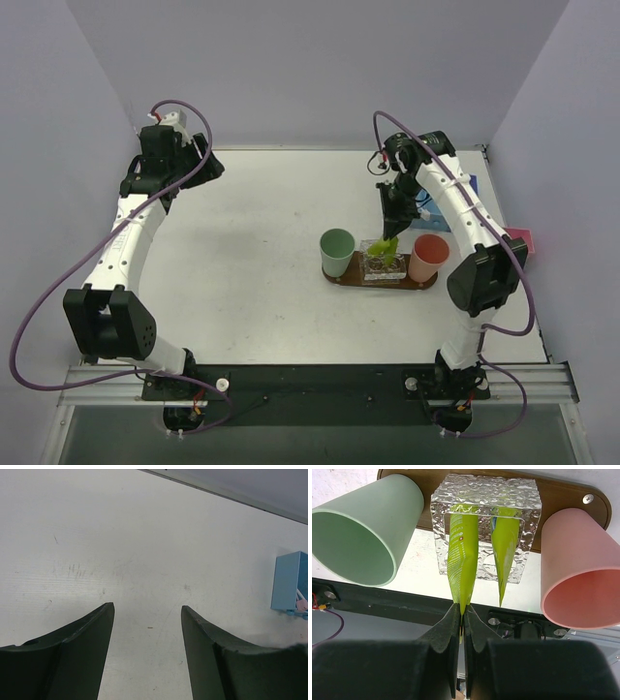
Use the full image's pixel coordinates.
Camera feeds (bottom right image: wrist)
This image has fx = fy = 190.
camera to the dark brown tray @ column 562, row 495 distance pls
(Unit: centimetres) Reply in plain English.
Depth: 22.6 cm.

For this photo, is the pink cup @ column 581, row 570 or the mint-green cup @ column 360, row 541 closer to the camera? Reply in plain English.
Pretty sure it's the pink cup.

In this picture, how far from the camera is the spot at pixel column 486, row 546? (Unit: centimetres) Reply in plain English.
About 20.1 cm from the camera.

